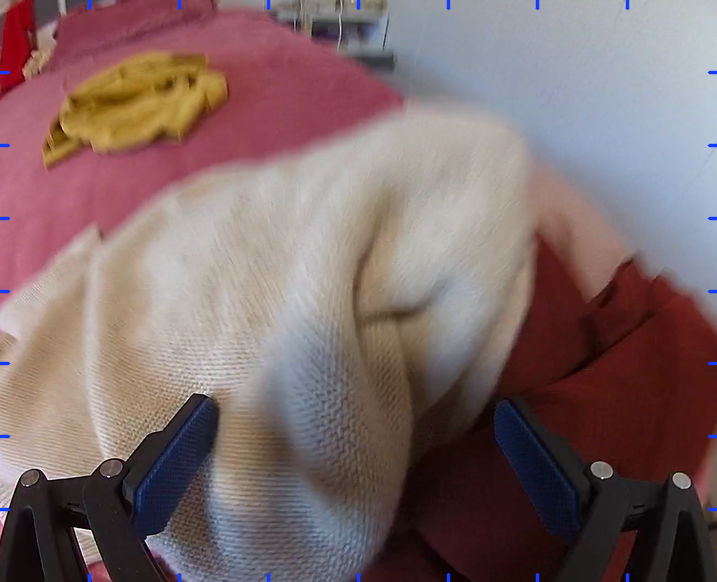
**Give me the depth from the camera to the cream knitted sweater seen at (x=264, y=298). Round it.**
0.11 m.

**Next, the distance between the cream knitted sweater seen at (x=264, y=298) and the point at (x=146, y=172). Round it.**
0.25 m.

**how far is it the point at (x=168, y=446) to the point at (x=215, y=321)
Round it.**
0.05 m.

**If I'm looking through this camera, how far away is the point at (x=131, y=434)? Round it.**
0.09 m.

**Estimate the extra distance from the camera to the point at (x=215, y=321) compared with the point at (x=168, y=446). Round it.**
0.04 m.

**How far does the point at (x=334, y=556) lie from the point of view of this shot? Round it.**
0.07 m.

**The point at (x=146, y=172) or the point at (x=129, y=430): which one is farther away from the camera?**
The point at (x=146, y=172).

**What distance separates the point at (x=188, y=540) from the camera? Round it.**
0.07 m.

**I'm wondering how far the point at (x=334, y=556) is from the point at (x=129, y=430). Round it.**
0.08 m.

